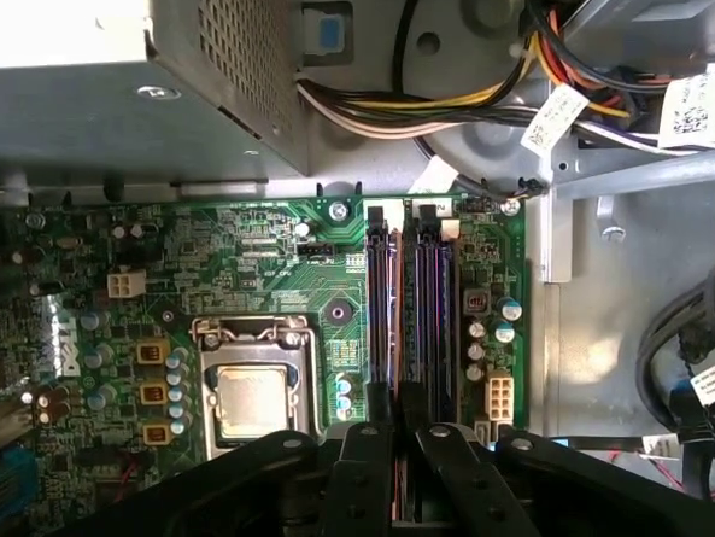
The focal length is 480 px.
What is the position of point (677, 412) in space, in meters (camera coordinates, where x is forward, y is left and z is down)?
(0.208, -0.141, 0.063)

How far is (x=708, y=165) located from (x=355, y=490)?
0.337 ft

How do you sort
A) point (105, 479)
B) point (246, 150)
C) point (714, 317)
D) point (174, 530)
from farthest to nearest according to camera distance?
point (105, 479)
point (714, 317)
point (246, 150)
point (174, 530)

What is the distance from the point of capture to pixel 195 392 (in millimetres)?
207

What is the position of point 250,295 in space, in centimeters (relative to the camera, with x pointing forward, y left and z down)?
(20.7, 4.7, 1.2)

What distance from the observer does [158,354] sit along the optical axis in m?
0.204

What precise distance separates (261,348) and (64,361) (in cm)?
9.1

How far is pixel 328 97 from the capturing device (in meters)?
0.186

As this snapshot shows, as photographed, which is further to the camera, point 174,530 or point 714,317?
point 714,317

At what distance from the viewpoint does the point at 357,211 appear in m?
0.203

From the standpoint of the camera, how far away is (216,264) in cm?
20.6

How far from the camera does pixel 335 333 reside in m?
0.207

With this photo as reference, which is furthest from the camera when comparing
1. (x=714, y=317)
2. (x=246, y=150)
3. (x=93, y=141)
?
(x=714, y=317)

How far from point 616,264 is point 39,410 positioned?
0.273 meters

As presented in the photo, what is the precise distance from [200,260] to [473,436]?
13.7cm

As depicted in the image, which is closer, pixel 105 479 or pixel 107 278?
pixel 107 278

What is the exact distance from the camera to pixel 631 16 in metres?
0.140

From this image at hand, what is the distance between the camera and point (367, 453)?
108 mm

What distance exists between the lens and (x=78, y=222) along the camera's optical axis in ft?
0.676

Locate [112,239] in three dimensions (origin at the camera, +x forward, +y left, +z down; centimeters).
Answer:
(20.6, 10.6, -1.3)

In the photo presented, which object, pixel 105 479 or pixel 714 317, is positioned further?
pixel 105 479

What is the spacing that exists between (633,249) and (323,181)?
0.475 ft

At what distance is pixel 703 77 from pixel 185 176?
0.170m
